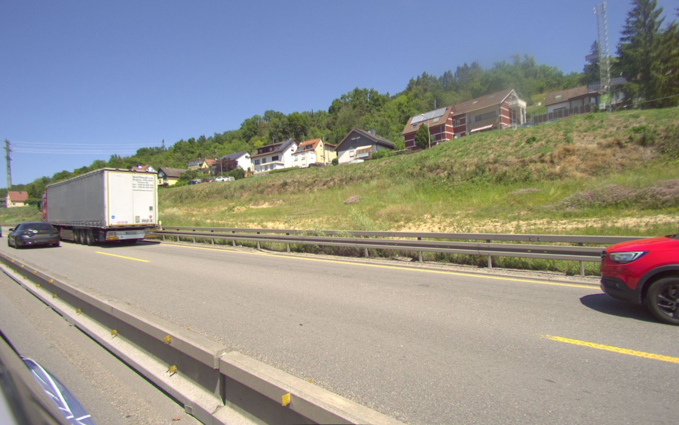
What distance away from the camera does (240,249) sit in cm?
1584

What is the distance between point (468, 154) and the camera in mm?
33452

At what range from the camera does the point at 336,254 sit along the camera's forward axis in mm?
12586

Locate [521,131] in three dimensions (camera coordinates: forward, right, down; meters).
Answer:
(32.97, 17.46, -7.25)

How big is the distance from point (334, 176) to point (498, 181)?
31275 millimetres

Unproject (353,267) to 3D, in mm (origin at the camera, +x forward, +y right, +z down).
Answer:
(10004, 541, 1560)

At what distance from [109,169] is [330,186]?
39.1 metres

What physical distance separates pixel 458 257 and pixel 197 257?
30.9 feet

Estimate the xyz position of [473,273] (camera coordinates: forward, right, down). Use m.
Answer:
(8.51, 3.36, 1.45)

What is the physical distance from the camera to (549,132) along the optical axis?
3057 centimetres

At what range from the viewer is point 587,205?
53.9ft

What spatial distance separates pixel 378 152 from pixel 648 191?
63.5m

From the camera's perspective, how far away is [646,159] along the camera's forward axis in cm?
2472

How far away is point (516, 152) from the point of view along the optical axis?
99.2 ft

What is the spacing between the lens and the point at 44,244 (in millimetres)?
17496

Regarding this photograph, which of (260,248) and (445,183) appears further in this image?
(445,183)

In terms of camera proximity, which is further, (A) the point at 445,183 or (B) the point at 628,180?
(A) the point at 445,183

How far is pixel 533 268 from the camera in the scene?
28.4 ft

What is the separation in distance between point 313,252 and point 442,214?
37.8ft

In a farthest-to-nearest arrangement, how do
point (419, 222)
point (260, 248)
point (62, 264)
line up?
point (419, 222), point (260, 248), point (62, 264)

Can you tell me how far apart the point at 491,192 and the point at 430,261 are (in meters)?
17.1

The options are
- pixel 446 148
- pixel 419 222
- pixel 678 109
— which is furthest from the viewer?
pixel 446 148

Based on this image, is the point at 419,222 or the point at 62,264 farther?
the point at 419,222
